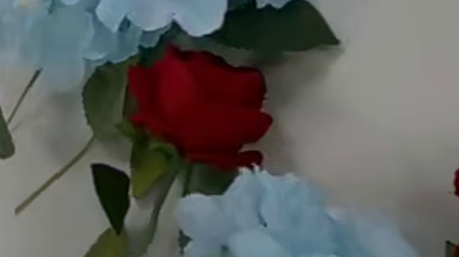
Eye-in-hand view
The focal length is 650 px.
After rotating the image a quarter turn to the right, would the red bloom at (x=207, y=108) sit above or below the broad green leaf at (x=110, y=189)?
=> below
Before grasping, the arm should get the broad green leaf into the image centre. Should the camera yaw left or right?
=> left
